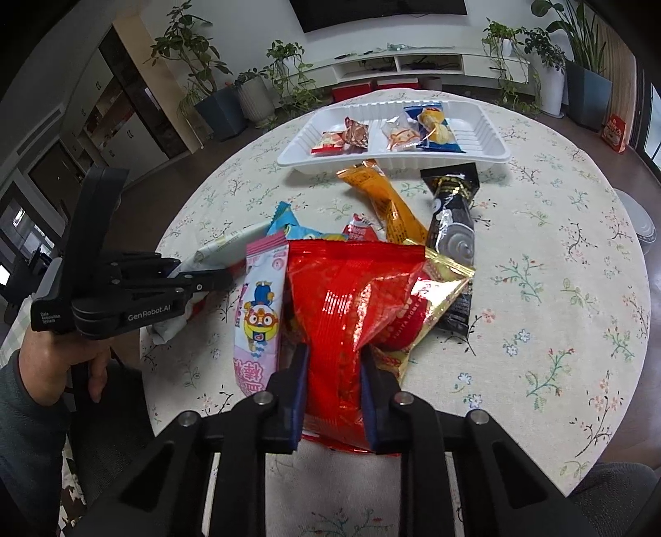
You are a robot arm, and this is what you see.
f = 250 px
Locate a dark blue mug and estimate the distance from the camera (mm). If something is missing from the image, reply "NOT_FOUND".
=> NOT_FOUND
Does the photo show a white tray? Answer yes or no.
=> yes
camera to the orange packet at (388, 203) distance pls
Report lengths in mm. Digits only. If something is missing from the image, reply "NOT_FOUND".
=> 199
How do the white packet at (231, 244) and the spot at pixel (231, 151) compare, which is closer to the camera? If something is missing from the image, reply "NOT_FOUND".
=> white packet at (231, 244)
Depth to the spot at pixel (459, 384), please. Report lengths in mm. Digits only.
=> 132
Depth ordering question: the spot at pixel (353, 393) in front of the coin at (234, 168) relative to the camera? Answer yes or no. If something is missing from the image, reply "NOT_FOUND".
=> NOT_FOUND
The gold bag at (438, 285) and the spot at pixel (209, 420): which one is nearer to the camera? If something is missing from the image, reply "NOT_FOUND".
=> spot at pixel (209, 420)
